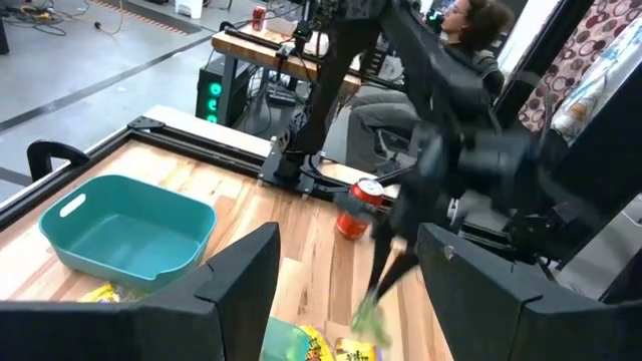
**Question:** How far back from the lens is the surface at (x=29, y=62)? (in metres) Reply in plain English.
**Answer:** From where the picture was taken, the surface at (x=29, y=62) is about 2.58 m away.

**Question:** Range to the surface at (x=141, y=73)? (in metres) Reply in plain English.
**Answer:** The picture puts the surface at (x=141, y=73) at a depth of 3.01 m.

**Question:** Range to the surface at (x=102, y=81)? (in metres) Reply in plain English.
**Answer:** Relative to the camera, the surface at (x=102, y=81) sits at a depth of 2.68 m.

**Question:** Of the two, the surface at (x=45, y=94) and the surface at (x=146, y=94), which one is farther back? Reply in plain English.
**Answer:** Comparing the surface at (x=45, y=94) with the surface at (x=146, y=94), the object at greater depth is the surface at (x=146, y=94).

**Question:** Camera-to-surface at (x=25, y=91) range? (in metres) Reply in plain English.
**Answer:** The distance between the lens and the surface at (x=25, y=91) is 2.27 m.

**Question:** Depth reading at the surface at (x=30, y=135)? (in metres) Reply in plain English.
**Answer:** The camera depth at the surface at (x=30, y=135) is 1.93 m.

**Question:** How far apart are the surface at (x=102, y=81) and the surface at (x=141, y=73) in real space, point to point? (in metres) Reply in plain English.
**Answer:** The actual distance between the surface at (x=102, y=81) and the surface at (x=141, y=73) is close to 0.40 m.

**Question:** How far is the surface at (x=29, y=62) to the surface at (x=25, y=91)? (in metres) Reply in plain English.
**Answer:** The actual distance between the surface at (x=29, y=62) and the surface at (x=25, y=91) is close to 0.52 m.

